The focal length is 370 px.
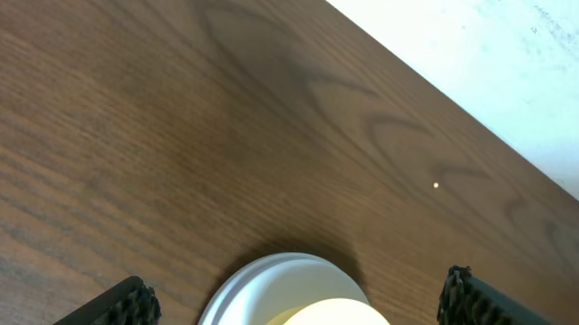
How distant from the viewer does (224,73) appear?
1.068 feet

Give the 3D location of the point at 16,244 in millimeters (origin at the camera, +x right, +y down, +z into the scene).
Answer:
(-171, 52, 233)

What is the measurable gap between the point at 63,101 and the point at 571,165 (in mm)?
615

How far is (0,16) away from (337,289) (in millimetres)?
308

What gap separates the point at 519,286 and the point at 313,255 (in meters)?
0.328

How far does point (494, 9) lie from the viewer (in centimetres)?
34.6

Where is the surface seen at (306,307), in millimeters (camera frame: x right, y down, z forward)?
(11, 89, 226)

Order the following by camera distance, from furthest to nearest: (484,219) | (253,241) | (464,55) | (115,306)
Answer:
(484,219), (464,55), (253,241), (115,306)

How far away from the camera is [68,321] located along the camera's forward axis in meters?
0.068

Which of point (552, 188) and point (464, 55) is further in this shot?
point (552, 188)

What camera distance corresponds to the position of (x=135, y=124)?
0.924 feet

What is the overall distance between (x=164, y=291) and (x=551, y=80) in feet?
1.434

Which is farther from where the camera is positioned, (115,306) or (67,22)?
(67,22)

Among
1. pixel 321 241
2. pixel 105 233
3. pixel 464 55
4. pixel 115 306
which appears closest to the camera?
pixel 115 306

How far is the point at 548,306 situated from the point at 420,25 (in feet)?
1.347

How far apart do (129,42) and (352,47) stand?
227 millimetres

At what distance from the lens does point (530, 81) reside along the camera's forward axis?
404 millimetres

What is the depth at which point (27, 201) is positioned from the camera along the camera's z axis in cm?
24.0

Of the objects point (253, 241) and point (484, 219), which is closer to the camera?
point (253, 241)

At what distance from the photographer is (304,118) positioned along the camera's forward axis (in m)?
0.355

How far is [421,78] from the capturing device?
0.450m

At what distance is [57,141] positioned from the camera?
0.838ft

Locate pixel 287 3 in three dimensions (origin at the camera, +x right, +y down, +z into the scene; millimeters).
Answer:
(-2, -160, 373)
